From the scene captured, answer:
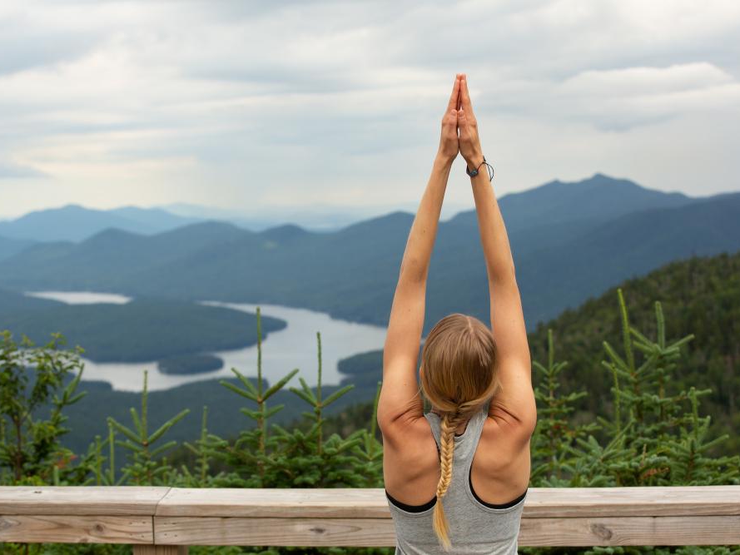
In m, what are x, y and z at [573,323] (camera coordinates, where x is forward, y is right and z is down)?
(64.89, 17.34, 3.89)

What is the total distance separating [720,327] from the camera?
170 feet

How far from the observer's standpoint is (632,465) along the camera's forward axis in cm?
339

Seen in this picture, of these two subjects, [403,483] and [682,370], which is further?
[682,370]

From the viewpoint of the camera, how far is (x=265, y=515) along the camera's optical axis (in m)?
2.41

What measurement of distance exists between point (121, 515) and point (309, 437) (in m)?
1.17

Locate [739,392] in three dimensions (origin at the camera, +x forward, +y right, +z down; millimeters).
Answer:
(38975, 18788, 5842)

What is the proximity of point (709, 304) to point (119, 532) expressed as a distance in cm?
5962

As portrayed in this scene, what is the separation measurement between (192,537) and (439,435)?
1221 mm

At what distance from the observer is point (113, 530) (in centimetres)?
247

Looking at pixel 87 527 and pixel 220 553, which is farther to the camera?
pixel 220 553

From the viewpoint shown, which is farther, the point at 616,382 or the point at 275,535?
the point at 616,382

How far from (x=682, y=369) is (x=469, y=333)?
46.5m

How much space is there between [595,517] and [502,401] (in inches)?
41.9

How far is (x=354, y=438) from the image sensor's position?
137 inches

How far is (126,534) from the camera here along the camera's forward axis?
2.47 m

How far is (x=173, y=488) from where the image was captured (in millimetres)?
2580

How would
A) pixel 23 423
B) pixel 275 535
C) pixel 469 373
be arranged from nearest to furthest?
pixel 469 373 → pixel 275 535 → pixel 23 423

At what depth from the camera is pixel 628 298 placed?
226 feet

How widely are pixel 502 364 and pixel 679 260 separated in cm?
8008

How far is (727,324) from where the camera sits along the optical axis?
52381 mm

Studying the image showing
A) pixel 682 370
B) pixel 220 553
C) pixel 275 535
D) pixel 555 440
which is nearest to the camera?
pixel 275 535

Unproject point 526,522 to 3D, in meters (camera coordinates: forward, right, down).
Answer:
(2.43, 0.50, 0.78)
